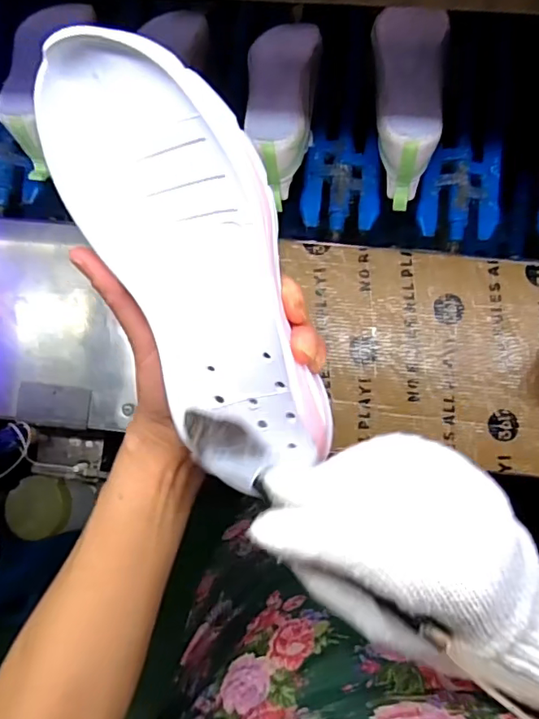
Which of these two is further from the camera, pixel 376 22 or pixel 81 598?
pixel 376 22

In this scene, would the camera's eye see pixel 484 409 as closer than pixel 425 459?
No

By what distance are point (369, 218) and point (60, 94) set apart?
456 millimetres

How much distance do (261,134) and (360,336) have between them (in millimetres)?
235

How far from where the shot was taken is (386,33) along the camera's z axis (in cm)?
56.5

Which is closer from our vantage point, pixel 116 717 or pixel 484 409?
pixel 116 717

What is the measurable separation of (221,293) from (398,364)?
1.192ft

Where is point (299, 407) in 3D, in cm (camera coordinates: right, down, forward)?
(1.5, 2.4, 26.4)

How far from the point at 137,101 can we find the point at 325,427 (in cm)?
17.7

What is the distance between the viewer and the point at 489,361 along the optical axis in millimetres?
583

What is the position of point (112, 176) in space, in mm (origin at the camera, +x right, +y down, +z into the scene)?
(-70, -82, 245)

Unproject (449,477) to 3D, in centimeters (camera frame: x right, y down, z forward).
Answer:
(7.8, 5.1, 22.9)

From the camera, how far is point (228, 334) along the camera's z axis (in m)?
0.28

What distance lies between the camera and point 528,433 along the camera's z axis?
57.5 centimetres

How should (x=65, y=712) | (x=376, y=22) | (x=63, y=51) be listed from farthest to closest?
(x=376, y=22) > (x=65, y=712) > (x=63, y=51)

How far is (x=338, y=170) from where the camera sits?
0.63m

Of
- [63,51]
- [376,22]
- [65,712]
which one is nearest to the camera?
[63,51]

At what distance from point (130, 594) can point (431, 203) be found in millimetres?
529

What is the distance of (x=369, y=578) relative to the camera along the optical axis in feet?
0.68

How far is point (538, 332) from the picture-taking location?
579 mm

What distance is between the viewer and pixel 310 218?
63.7 cm

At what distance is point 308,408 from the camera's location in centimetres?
26.9
